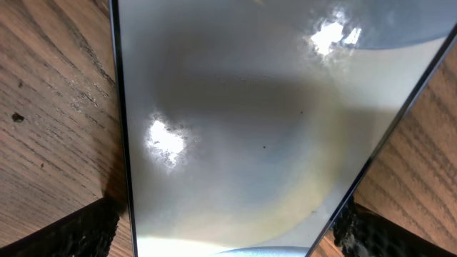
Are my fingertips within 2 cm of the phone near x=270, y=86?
No
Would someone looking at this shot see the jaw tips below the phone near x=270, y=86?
Yes
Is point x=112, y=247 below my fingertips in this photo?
Yes
